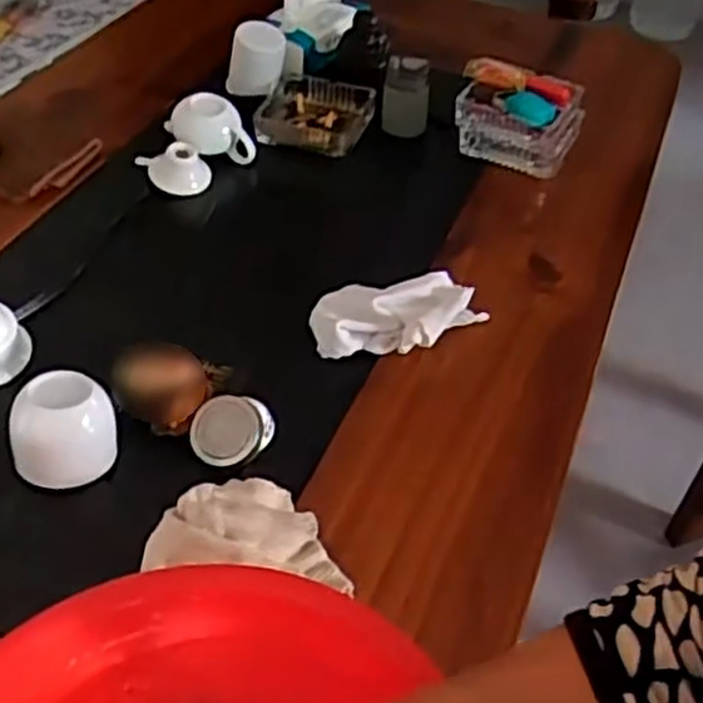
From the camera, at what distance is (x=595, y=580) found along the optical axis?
4.725ft

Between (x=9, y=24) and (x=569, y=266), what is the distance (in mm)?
1123

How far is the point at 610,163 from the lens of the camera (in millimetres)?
1222

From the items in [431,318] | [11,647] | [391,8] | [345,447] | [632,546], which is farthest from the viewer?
[632,546]

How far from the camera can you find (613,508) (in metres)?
1.468

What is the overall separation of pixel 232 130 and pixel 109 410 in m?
0.415

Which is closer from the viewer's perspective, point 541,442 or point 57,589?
point 57,589

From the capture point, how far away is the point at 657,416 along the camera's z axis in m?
1.574

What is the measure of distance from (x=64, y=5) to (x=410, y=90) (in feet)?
2.835

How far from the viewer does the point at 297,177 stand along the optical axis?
987 mm

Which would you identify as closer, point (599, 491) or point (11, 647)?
point (11, 647)

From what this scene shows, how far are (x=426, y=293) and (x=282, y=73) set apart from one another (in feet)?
1.404

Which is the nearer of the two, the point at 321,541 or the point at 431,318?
the point at 321,541

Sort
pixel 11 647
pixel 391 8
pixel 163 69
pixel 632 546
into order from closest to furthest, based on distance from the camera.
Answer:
pixel 11 647 → pixel 163 69 → pixel 391 8 → pixel 632 546

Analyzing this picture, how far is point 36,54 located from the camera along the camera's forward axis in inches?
56.56

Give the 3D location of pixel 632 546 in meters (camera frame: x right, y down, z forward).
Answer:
(0.492, 0.342, 1.461)

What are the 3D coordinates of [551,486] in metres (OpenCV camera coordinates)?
(0.162, 0.109, 0.676)

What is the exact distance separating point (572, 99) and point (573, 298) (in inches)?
10.54

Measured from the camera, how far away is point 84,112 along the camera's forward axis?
3.410 feet

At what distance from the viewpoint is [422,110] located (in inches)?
40.09

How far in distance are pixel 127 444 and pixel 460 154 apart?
54.1 centimetres

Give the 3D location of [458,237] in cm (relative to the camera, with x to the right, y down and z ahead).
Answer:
(11.2, -12.0, 88.7)

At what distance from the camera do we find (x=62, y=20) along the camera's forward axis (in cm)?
152.2
